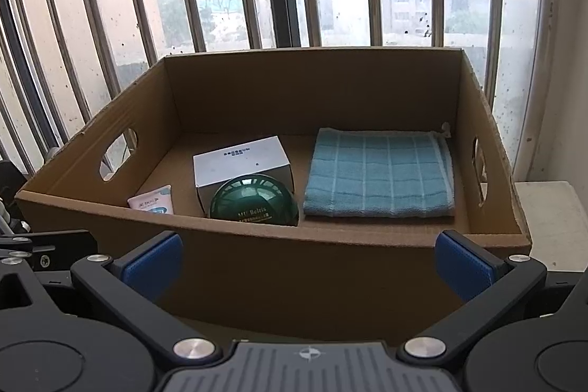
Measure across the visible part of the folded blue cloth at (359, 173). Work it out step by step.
True span ≈ 14.5 cm
Edges: (309, 171), (453, 177)
Apparent span = √((453 - 309)² + (177 - 171)²) = 144 px
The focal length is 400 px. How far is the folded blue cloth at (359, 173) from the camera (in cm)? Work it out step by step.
Depth = focal length × true span / apparent span = 400 × 14.5 / 144 = 40.3 cm
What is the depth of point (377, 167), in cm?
40.5
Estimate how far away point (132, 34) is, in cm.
76.3
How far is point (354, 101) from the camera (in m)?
0.448
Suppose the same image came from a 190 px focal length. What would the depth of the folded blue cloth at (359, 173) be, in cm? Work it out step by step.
Depth = focal length × true span / apparent span = 190 × 14.5 / 144 = 19.1 cm
